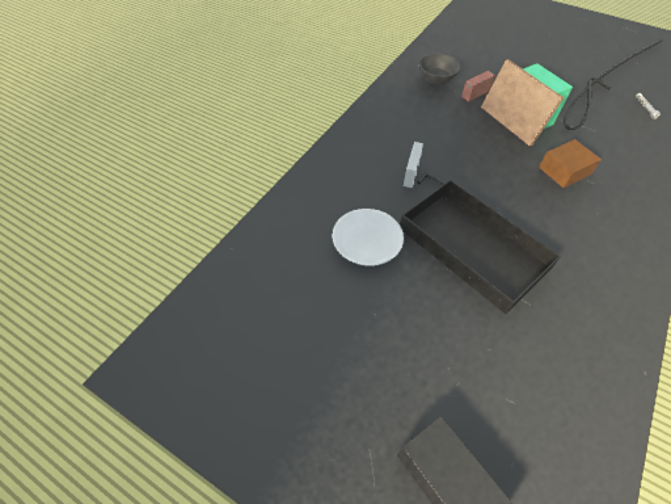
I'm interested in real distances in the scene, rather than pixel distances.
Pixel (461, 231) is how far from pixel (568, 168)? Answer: about 0.179 metres
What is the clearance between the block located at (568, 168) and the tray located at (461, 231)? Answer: about 0.132 metres
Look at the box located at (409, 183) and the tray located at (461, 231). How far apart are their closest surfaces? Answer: about 0.037 metres
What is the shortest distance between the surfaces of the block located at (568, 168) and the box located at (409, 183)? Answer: about 0.173 metres
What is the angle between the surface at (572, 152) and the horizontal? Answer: about 0°
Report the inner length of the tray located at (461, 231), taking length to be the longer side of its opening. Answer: about 0.163 metres
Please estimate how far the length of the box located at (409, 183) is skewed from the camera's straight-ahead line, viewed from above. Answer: about 16°
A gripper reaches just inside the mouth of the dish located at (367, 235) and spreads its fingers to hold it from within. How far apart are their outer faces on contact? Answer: about 0.084 metres
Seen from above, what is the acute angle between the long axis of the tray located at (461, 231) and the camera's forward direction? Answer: about 42°
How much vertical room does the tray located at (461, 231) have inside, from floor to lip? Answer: about 0.025 metres
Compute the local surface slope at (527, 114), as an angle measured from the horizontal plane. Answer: about 74°
